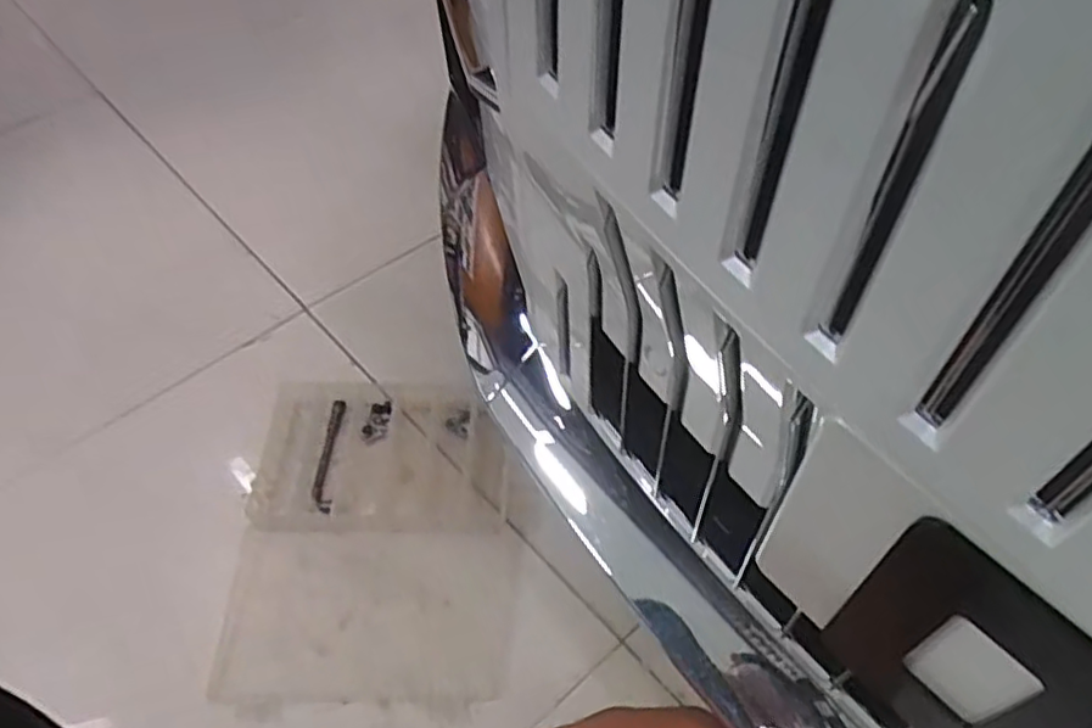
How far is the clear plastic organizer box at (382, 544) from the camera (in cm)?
86.4
